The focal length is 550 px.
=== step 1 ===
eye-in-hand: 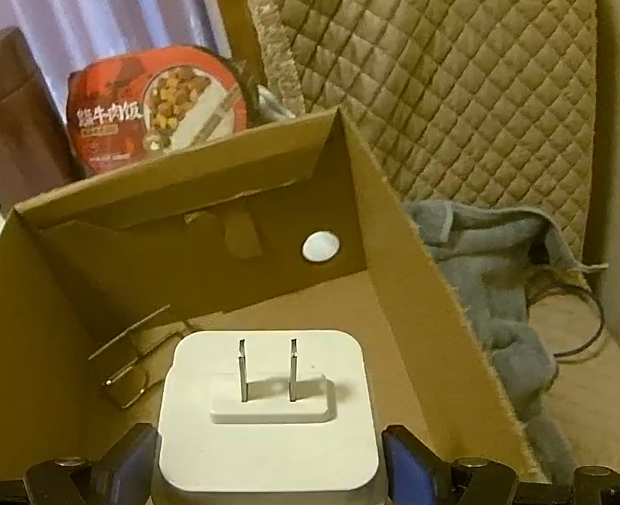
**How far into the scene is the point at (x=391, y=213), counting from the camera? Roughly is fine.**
257 mm

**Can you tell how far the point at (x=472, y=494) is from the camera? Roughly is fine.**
81 mm

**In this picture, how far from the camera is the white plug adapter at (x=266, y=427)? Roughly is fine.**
122 mm

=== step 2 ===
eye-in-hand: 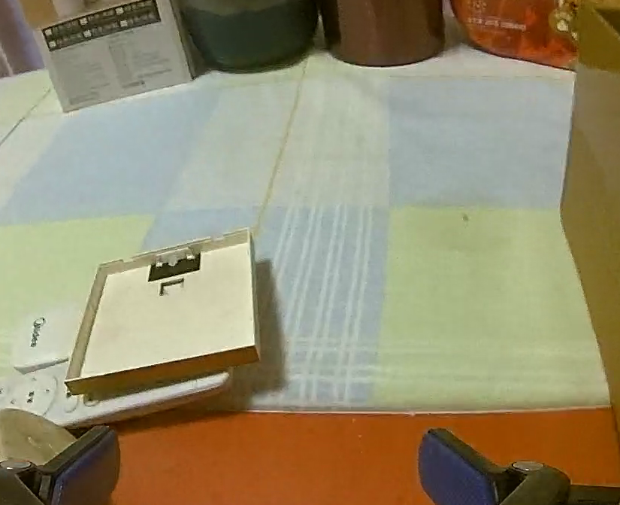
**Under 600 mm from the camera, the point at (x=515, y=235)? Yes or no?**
yes

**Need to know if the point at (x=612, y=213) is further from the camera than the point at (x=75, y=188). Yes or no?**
no

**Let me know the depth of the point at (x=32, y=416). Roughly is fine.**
214 mm

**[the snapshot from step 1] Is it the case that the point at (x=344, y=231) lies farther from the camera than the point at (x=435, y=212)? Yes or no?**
no

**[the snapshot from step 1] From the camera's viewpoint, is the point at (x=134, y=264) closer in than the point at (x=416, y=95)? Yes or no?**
yes

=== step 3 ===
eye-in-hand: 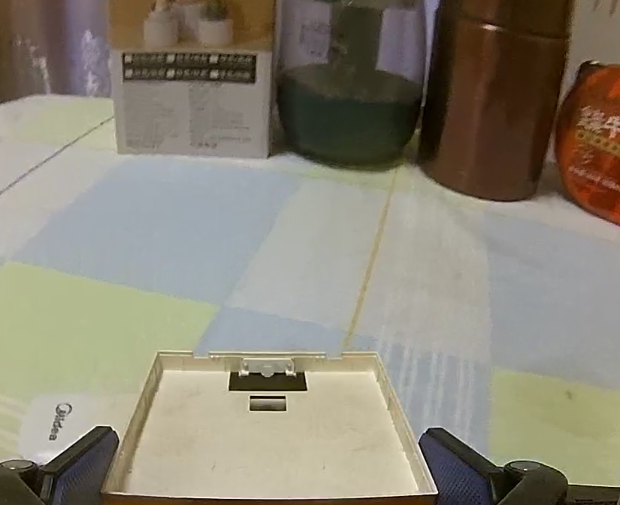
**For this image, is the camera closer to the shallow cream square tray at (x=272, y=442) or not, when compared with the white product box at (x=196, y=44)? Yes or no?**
yes

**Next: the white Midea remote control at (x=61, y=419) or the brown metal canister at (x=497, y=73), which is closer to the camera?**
the white Midea remote control

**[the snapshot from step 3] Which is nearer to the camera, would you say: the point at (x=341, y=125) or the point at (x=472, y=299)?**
the point at (x=472, y=299)

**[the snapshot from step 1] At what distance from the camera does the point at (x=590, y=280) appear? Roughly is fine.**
881 mm

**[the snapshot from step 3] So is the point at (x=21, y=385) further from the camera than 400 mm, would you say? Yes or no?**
no

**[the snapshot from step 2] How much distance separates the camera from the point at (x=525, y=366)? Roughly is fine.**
230 mm

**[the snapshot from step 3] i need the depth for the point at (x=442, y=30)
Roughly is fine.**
409 mm

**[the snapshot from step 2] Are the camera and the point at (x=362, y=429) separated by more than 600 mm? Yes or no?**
no

